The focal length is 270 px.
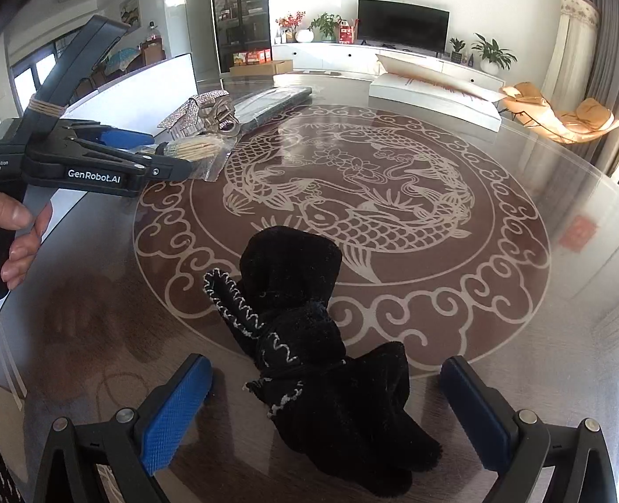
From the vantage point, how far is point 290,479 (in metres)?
0.079

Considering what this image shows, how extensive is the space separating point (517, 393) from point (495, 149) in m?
0.294

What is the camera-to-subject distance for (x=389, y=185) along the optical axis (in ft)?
0.657

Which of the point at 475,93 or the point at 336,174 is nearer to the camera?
the point at 336,174

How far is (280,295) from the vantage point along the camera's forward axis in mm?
101

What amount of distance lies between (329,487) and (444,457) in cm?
5.0

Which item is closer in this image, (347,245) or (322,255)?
(322,255)

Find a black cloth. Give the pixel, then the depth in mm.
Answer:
(315, 351), 82 mm

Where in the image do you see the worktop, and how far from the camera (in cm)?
[540, 329], 11.2 cm

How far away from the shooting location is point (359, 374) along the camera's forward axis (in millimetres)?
76

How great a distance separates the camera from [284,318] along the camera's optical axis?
0.298ft

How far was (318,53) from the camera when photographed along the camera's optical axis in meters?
2.294

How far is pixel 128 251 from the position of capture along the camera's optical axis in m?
0.167

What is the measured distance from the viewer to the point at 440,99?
1.065 ft

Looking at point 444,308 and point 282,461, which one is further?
point 444,308

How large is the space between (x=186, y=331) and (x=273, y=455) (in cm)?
7.5

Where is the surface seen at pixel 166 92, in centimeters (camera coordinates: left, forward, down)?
(20.3, 30.0, -23.1)

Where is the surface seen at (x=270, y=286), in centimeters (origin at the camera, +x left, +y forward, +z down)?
(1.5, 10.4, 1.3)

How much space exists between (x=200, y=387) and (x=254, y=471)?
0.137ft
